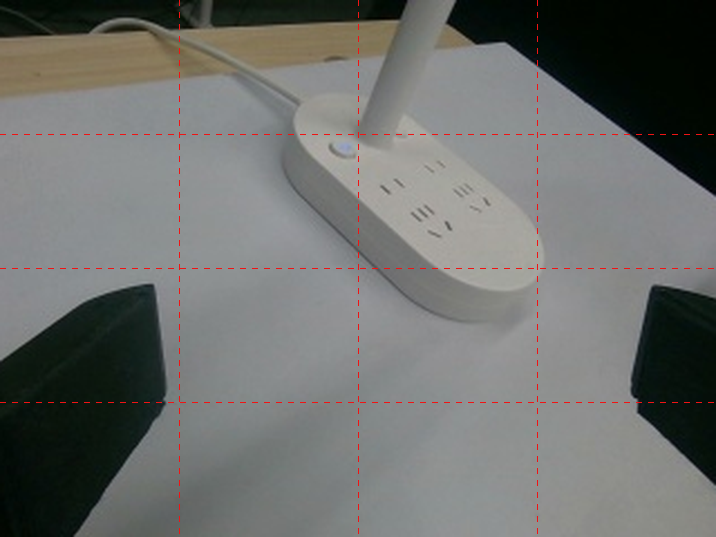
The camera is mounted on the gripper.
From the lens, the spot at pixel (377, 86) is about 277 millimeters away.
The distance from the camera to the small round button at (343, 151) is 282 millimeters.
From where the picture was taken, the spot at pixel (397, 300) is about 268 millimeters away.
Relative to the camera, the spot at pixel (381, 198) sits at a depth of 270 millimeters.
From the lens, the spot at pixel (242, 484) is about 183 millimeters away.
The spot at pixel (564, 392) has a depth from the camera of 266 millimeters.
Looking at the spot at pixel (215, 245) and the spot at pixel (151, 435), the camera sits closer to the spot at pixel (151, 435).
